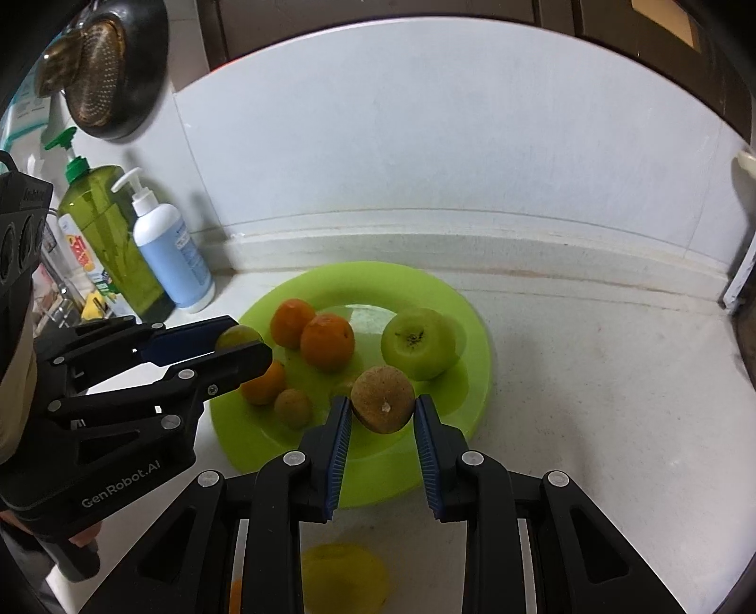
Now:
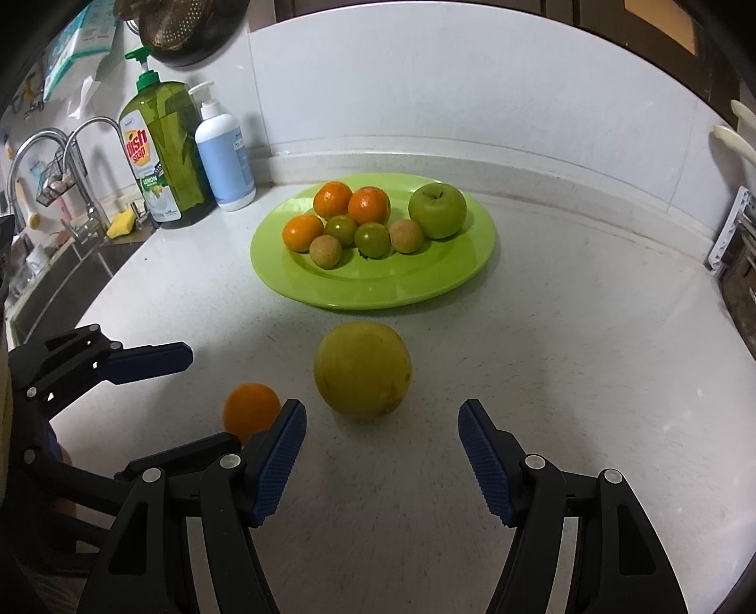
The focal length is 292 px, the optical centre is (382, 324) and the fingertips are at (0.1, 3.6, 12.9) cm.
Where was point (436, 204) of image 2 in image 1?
[416, 350]
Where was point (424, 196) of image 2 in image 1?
[399, 339]
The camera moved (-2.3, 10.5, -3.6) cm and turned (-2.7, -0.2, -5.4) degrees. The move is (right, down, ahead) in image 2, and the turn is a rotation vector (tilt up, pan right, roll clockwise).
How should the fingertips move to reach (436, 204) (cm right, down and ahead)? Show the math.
In image 1: (416, 350)
Lens distortion: too large to triangulate
Estimated depth ≈ 21.6 cm
Right of the camera ≈ 4.4 cm
Down from the camera ≈ -9.6 cm
From the fingertips = (right, down, depth) - fingertips = (4.4, -9.6, 21.6) - (0.1, 3.6, 12.9) = (4.3, -13.2, 8.7) cm
If I closed now, would that point be between the fingertips? no
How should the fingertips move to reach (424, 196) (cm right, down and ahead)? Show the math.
In image 1: (399, 339)
Lens distortion: too large to triangulate
Estimated depth ≈ 22.1 cm
Right of the camera ≈ 3.4 cm
Down from the camera ≈ -10.5 cm
From the fingertips = (right, down, depth) - fingertips = (3.4, -10.5, 22.1) - (0.1, 3.6, 12.9) = (3.3, -14.1, 9.2) cm
If I closed now, would that point be between the fingertips? no
